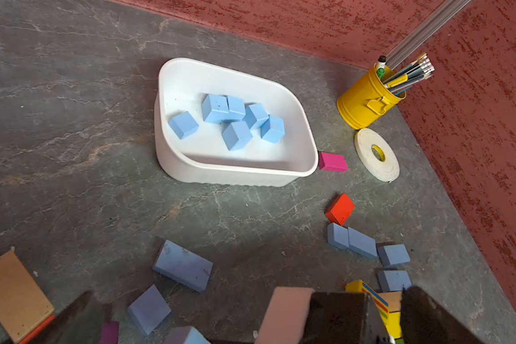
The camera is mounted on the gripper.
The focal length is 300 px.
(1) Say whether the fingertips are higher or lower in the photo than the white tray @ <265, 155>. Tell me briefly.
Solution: In the photo, the fingertips appear lower than the white tray @ <265, 155>.
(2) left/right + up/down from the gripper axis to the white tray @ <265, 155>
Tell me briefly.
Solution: Shift 2.3 centimetres to the right and 17.0 centimetres down.
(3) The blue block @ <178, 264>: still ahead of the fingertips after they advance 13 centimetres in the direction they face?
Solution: Yep.
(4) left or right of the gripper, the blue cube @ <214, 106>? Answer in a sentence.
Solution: Aligning the TCP with the blue cube @ <214, 106> requires a shift to the left.
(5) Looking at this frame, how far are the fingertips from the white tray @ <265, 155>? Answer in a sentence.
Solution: The gap between the jaw tips and the white tray @ <265, 155> is about 40.5 centimetres.
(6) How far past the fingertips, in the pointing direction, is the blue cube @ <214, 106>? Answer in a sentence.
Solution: In the pointing direction, the distance still to close between the jaws and the blue cube @ <214, 106> is 35.9 centimetres.
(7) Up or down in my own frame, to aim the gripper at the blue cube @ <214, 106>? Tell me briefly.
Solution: Move the gripper down.
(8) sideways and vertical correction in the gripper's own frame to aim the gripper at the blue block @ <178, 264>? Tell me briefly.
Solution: It's 7.9 centimetres to the left and 18.0 centimetres down.
